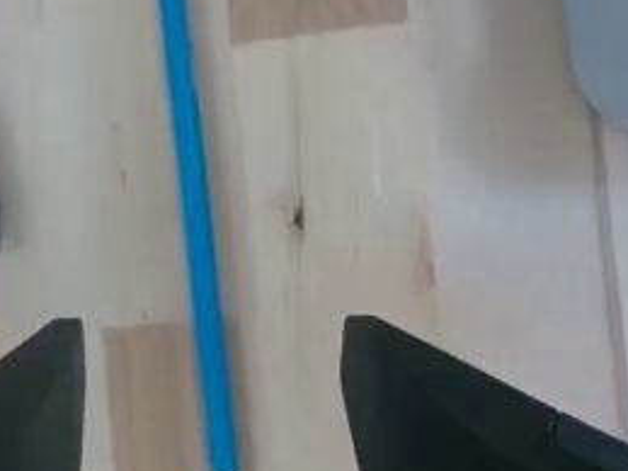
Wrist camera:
pixel (15, 202) or pixel (52, 375) farther away: pixel (15, 202)
pixel (357, 285) camera range: 217mm
range to pixel (309, 324): 216mm
pixel (357, 285) to pixel (146, 285) dist: 57mm
sensor-to-pixel (505, 270) distance: 218mm
straight-line distance pixel (15, 202) to pixel (309, 324): 88mm
